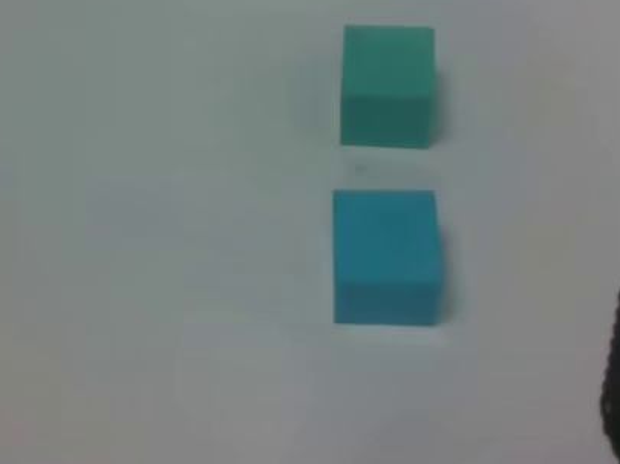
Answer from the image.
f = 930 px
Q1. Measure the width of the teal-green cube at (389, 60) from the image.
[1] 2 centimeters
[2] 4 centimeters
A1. 2

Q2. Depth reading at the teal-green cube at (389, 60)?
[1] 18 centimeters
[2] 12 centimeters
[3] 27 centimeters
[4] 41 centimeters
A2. 4

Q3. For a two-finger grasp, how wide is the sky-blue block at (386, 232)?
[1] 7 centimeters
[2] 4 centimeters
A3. 2

